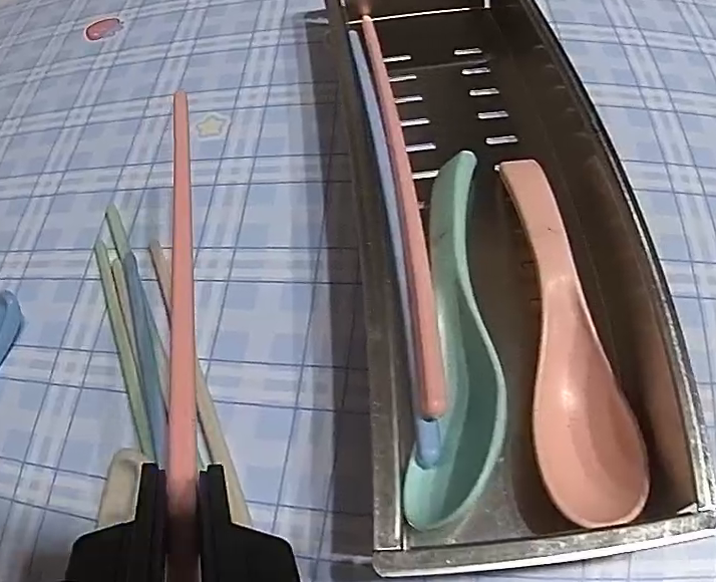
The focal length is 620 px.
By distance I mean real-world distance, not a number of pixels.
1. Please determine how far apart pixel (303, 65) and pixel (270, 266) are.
They're about 124 mm apart.
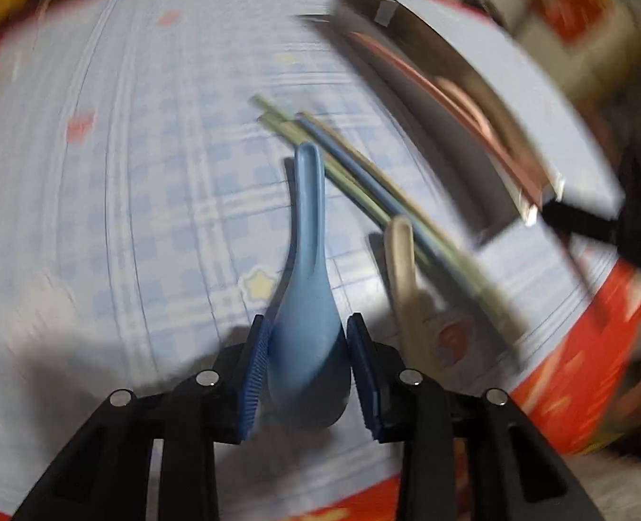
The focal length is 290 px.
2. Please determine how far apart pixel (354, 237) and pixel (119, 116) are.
They're about 174 mm apart.
